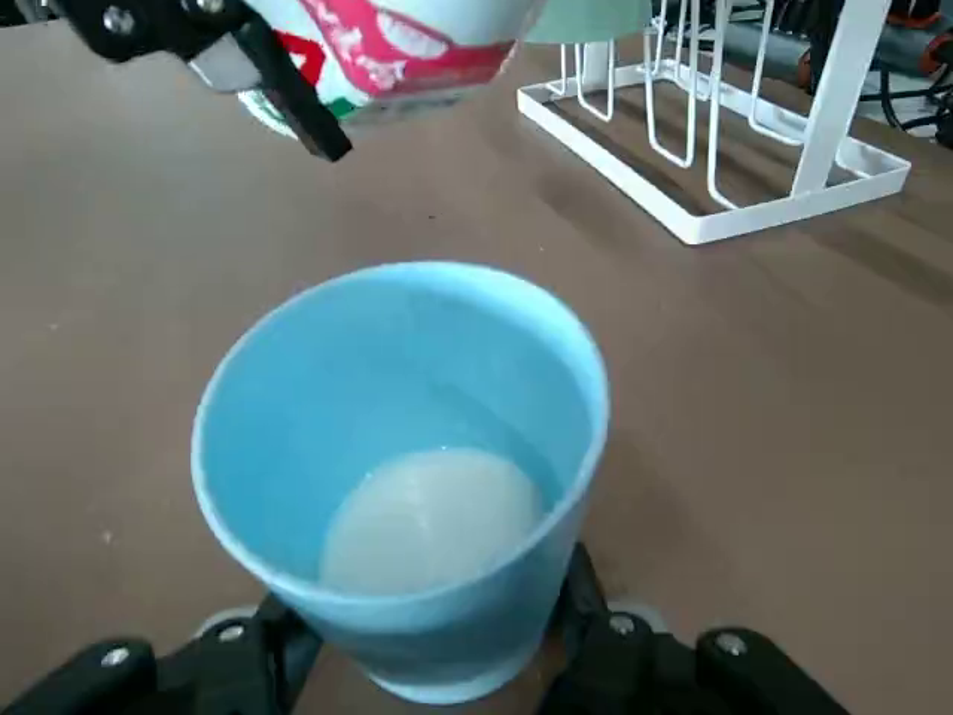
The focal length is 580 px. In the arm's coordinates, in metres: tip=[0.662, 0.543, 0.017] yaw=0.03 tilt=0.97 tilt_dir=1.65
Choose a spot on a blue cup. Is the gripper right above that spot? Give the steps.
Blue cup: at (402, 388)
Spot straight below the gripper: (446, 562)
Gap right in the image ≈ -0.007 m
Gap up in the image ≈ 0.025 m
Image right, in the arm's axes = (cos(yaw), sin(yaw)) = (cos(0.03), sin(0.03)) = (1.000, 0.030)
Image up, in the arm's axes = (-sin(yaw), cos(yaw)) = (-0.030, 1.000)
Move = gap right × image right + gap up × image up = -0.007 × (1.000, 0.030) + 0.025 × (-0.030, 1.000) = (-0.008, 0.025) m
Goal = tip + move = (0.662, 0.543) + (-0.008, 0.025) = (0.654, 0.568) m
Length of the move = √((-0.008)² + 0.025²) = 0.026 m
Lined up (within 0.02 m)? 0.026 ≥ 0.02, so no
